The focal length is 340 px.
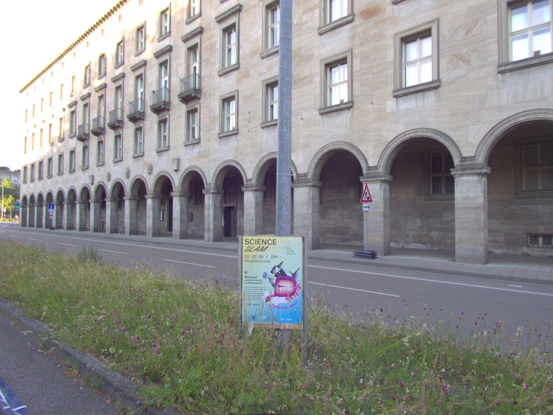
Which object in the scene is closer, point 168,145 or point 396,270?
point 396,270

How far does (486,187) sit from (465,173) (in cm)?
82

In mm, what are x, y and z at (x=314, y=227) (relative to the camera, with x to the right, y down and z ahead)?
(1846, 966, 16939)

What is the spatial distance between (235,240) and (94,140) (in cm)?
2001

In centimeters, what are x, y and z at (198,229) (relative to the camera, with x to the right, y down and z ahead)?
(-642, 176, 2802)

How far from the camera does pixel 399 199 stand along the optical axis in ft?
57.7

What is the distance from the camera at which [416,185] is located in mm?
17076

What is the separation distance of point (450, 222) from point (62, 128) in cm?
4246

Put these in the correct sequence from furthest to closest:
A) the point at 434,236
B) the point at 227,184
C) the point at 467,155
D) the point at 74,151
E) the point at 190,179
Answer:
the point at 74,151
the point at 227,184
the point at 190,179
the point at 434,236
the point at 467,155

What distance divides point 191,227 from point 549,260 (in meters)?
23.1

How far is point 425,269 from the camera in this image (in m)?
11.7

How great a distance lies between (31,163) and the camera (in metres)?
46.9

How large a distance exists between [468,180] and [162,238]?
20.6 metres

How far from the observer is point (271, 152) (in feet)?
61.0

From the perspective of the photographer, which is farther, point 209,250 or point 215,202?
point 215,202

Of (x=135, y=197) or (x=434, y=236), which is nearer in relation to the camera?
(x=434, y=236)

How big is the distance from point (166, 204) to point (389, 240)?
2196cm

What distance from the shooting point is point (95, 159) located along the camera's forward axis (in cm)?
3302

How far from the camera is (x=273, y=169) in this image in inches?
905

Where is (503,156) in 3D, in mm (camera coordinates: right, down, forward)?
(9520, -2067, 14851)

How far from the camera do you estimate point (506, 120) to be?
11.8 metres

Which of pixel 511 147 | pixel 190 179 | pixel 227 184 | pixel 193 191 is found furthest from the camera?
pixel 193 191

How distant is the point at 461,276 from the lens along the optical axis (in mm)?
10718
